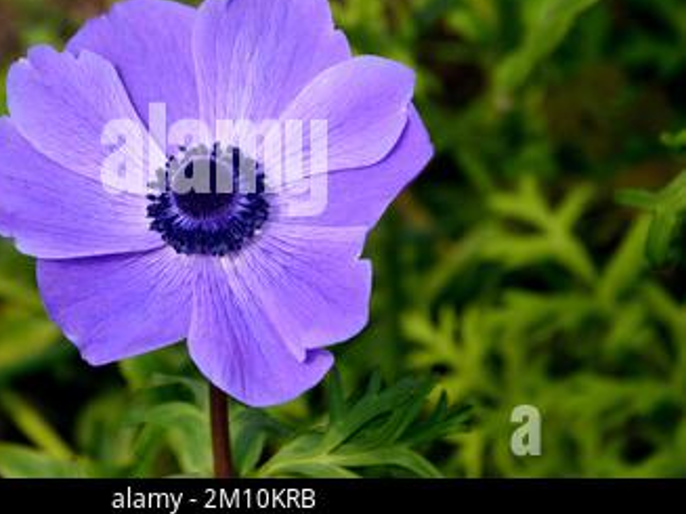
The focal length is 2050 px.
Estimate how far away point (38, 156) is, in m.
0.298
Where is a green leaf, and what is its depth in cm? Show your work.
Position in the image: (372, 435)
Edge pixels: (259, 470), (464, 408)
Span in pixels = sqrt((464 - 259)^2 + (470 - 408)^2) = 214 px
Physical span: about 3.2 cm
Depth = focal length * physical span / span in pixels = 2050 * 3.2 / 214 = 30.7 cm
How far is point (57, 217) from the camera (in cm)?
29.4
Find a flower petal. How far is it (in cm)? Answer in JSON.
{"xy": [53, 202], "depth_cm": 29.6}
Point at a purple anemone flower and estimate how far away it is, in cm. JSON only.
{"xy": [160, 202], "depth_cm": 30.3}
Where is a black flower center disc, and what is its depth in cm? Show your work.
Position in the image: (208, 200)
Edge pixels: (147, 215), (263, 189)
Span in pixels = sqrt((263 - 147)^2 + (215 - 189)^2) = 119 px
Physical span: about 1.7 cm
Depth = focal length * physical span / span in pixels = 2050 * 1.7 / 119 = 29.3 cm
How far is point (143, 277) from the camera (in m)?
0.296
